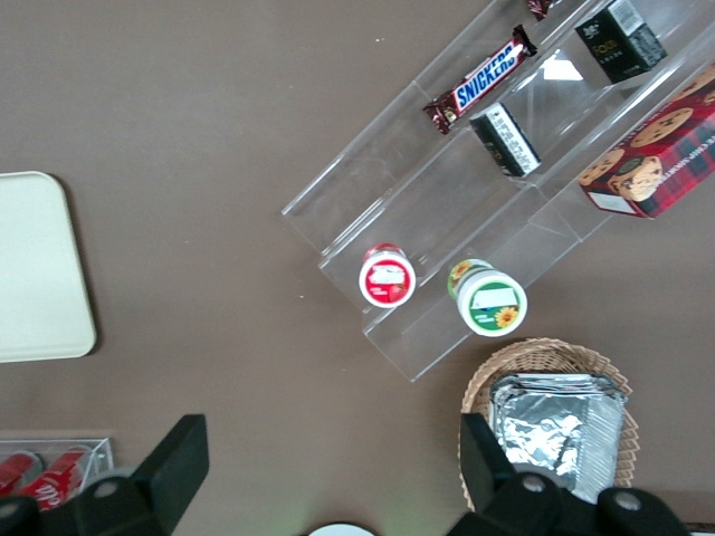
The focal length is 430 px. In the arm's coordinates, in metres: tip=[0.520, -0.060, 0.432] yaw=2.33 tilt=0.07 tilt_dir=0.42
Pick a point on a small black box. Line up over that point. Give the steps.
Small black box: at (617, 36)
Where the gripper would land: (360, 269)
Offset right in the picture: about 0.245 m
Offset up in the picture: about 0.213 m
Picture right, in the arm's axes = (cos(yaw), sin(yaw)) = (cos(2.33), sin(2.33)) = (-0.688, 0.725)
Picture up, in the arm's axes = (-sin(yaw), cos(yaw)) = (-0.725, -0.688)
Move = offset right * picture right + offset up * picture up = 0.245 * (-0.688, 0.725) + 0.213 * (-0.725, -0.688) = (-0.323, 0.031) m
New position = tip + move = (0.520, -0.060) + (-0.323, 0.031) = (0.197, -0.029) m
Length of the move = sqrt((-0.323)^2 + 0.031^2) = 0.324 m
Lined up before the move (within 0.02 m)? 0.324 >= 0.02, so no
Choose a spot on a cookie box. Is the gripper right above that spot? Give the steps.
Cookie box: at (664, 159)
Where the gripper would land: (360, 269)
Offset right in the picture: about 0.241 m
Offset up in the picture: about 0.095 m
Picture right, in the arm's axes = (cos(yaw), sin(yaw)) = (cos(2.33), sin(2.33)) = (-0.688, 0.725)
Picture up, in the arm's axes = (-sin(yaw), cos(yaw)) = (-0.725, -0.688)
Move = offset right * picture right + offset up * picture up = 0.241 * (-0.688, 0.725) + 0.095 * (-0.725, -0.688) = (-0.235, 0.109) m
New position = tip + move = (0.520, -0.060) + (-0.235, 0.109) = (0.285, 0.049) m
Length of the move = sqrt((-0.235)^2 + 0.109^2) = 0.259 m
Lined up (within 0.02 m)? 0.259 >= 0.02, so no
